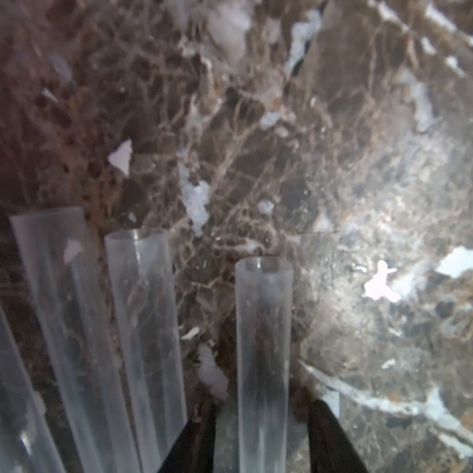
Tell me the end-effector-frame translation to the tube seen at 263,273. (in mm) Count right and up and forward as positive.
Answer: (+1, +45, +9)
